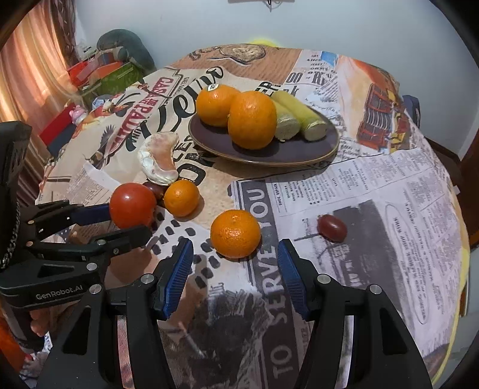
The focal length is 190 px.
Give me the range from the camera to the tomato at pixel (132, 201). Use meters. Roughly 0.14 meters
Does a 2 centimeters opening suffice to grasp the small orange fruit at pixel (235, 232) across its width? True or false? False
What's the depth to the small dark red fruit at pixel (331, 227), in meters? Roughly 0.14 meters
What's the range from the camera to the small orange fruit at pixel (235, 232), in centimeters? Roughly 13 centimeters
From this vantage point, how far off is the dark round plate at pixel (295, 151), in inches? Roughly 8 inches
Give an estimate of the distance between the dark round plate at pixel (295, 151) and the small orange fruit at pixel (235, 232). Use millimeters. Roughly 120 millimeters
